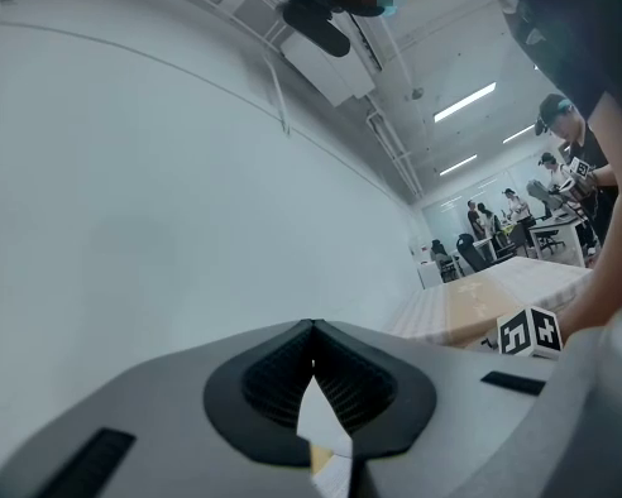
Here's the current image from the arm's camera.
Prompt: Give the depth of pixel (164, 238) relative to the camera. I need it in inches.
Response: ~16.2 in

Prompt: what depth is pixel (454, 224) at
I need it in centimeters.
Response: ~538.0 cm

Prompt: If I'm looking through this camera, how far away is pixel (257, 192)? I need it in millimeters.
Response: ~719 mm

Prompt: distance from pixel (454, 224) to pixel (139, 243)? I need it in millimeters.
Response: ~7207 mm

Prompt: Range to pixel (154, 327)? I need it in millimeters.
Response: ~334 mm

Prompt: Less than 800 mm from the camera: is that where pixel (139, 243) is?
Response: yep

